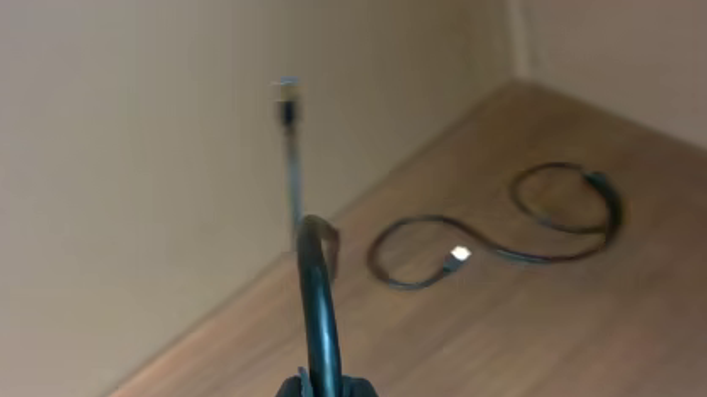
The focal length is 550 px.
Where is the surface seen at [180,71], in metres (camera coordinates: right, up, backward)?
(-0.174, 0.127, -0.544)

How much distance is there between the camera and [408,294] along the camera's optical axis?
0.630m

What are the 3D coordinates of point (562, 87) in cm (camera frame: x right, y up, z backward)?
(28.4, 15.2, -76.0)

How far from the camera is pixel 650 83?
63.8cm

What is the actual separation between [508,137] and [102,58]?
510 millimetres

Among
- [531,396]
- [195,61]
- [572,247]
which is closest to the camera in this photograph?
[531,396]

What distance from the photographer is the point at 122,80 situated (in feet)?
1.696

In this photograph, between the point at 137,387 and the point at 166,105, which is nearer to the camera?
the point at 166,105

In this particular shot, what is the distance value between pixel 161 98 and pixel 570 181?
473mm

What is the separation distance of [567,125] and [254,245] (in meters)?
0.435

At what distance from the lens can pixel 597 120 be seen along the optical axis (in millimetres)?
716

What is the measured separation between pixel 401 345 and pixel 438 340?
1.59 inches

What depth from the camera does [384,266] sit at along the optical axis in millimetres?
668

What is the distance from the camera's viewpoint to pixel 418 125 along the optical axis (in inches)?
30.11

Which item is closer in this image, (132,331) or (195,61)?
(195,61)

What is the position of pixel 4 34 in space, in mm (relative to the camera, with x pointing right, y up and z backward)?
(-292, 137, -444)

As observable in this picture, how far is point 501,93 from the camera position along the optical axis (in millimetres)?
815

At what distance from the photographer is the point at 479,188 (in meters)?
0.704

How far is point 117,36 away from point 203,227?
0.241m

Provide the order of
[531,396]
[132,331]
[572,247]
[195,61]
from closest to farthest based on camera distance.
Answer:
[531,396]
[195,61]
[572,247]
[132,331]

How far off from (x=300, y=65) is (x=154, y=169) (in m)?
0.198

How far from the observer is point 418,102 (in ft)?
2.442
